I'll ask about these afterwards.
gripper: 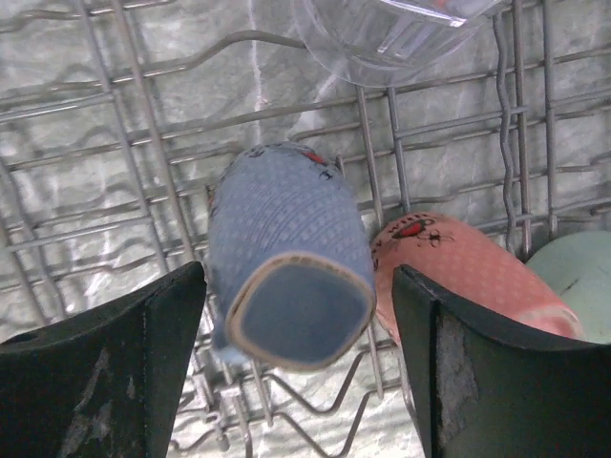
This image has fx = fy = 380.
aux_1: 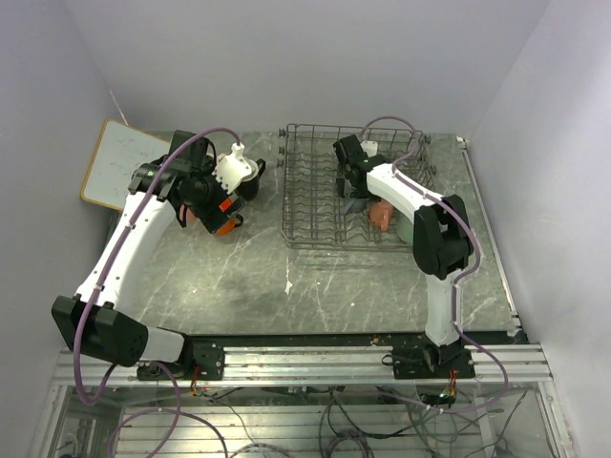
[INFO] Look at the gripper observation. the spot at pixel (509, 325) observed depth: 8.5 centimetres
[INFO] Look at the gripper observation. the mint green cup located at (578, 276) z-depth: 18.6 centimetres
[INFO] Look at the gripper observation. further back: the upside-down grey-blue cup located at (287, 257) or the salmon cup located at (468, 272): the salmon cup
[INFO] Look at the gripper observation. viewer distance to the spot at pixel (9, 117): 17.6 centimetres
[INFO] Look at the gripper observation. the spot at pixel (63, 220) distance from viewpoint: 19.1 centimetres
